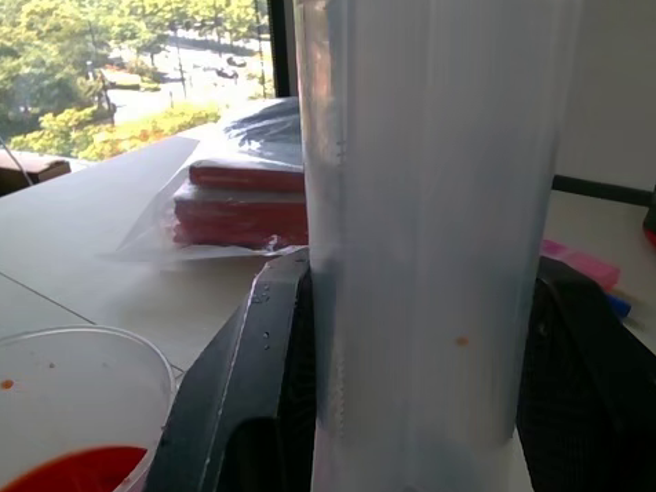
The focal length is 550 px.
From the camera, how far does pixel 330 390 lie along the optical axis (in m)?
0.082

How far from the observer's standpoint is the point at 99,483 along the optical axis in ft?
0.717

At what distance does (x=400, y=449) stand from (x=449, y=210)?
3.7 cm

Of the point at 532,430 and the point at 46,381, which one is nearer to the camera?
the point at 532,430

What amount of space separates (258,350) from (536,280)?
0.041 m

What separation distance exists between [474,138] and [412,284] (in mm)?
20

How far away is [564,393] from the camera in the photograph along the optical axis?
0.219ft

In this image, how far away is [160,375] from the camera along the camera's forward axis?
20.4cm

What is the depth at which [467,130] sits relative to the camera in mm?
65

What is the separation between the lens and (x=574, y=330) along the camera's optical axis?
0.067 m

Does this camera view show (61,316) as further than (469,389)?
Yes

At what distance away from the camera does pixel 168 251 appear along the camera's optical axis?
18.61 inches

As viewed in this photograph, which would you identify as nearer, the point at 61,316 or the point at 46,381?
the point at 46,381

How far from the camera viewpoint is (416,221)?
2.71 inches

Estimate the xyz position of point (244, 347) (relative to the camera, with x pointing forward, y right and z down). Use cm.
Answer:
(6.7, -1.0, 1.3)

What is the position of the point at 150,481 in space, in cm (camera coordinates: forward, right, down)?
(5.7, -1.9, 2.5)

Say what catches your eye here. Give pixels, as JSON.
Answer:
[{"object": "clear barrel", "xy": [425, 255]}]

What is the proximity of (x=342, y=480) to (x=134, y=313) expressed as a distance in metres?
0.361
